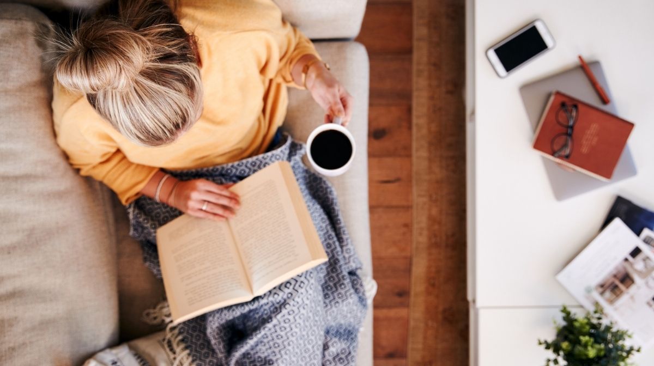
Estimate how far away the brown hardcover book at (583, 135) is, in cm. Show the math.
Opposite edges: (539, 118), (622, 154)
True size across the line of sight ≈ 18.7 cm
Size in pixels = √((622 - 539)² + (154 - 118)²) = 90 px
Focal length ≈ 450 px
Distance from the camera = focal length · true size / size in pixels = 450 · 18.7 / 90 = 93.5 cm
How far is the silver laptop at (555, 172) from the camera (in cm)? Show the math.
Opposite edges: (558, 72), (597, 188)
True size across the line of sight ≈ 26.2 cm
Size in pixels = √((597 - 558)² + (188 - 72)²) = 122 px
Distance from the camera = focal length · true size / size in pixels = 450 · 26.2 / 122 = 96.6 cm
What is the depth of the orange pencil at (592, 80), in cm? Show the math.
Opposite edges: (578, 55), (608, 104)
True size across the line of sight ≈ 12.2 cm
Size in pixels = √((608 - 578)² + (104 - 55)²) = 57 px
Distance from the camera = focal length · true size / size in pixels = 450 · 12.2 / 57 = 96.3 cm
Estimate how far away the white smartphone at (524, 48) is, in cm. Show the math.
Opposite edges: (491, 66), (549, 30)
True size across the line of sight ≈ 14.4 cm
Size in pixels = √((549 - 491)² + (66 - 30)²) = 68 px
Distance from the camera = focal length · true size / size in pixels = 450 · 14.4 / 68 = 95.3 cm
